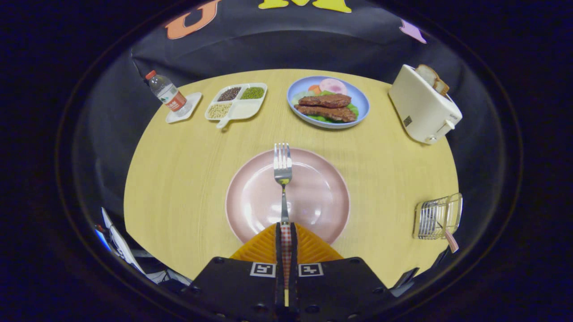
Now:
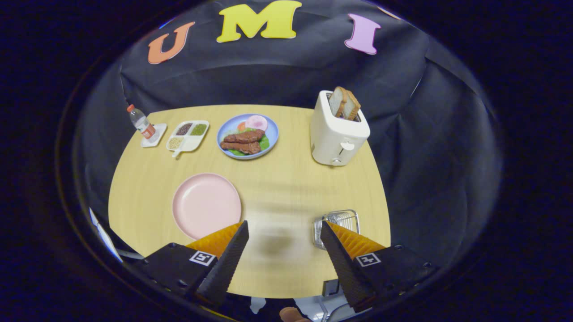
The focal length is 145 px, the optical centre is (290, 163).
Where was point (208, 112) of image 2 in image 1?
[259, 76]
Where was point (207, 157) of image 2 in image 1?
[275, 126]
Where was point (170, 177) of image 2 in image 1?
[215, 156]
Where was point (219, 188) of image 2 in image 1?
[307, 170]
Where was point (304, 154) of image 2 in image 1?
[396, 128]
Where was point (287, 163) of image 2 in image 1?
[382, 136]
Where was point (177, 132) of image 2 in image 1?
[220, 98]
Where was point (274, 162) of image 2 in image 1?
[369, 134]
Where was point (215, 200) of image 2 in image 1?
[302, 188]
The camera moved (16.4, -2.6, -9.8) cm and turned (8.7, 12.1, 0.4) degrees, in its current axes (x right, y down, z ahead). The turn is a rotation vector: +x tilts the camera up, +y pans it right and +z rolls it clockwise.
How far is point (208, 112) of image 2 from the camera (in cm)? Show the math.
Match in image 1: (259, 76)
Lens distortion: too large to triangulate
Depth by eye: about 52.8 cm
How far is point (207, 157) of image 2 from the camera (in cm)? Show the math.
Match in image 1: (275, 126)
Lens distortion: too large to triangulate
Depth by eye: about 40.1 cm
